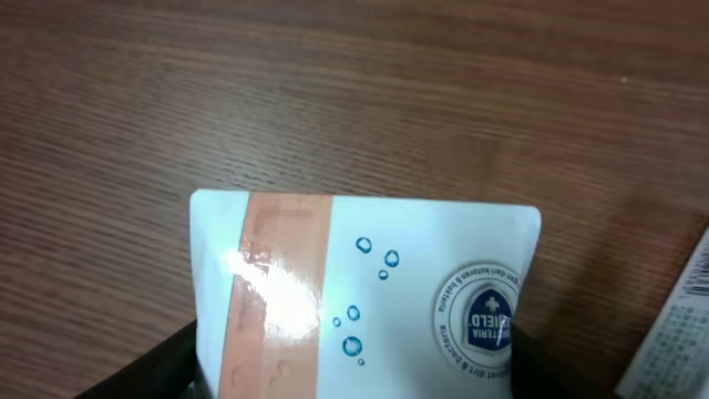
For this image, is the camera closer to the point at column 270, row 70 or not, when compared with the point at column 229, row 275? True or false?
False.
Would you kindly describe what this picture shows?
The picture shows a white package with an orange-brown stripe, blue droplet designs and an upside-down round emblem reading "Bacteria Shield", with part of another pale, printed item at the right edge, against a brown wood-grain surface.
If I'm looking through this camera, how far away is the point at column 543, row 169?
Approximately 12.9 cm.
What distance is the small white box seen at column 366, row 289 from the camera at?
Approximately 7.3 cm.
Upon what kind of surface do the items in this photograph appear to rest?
The items appear to rest on a brown surface with a wood-grain pattern.
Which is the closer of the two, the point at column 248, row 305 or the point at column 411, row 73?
The point at column 248, row 305.
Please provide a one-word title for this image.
Packaging
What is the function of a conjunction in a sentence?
A conjunction joins words, phrases or clauses together.
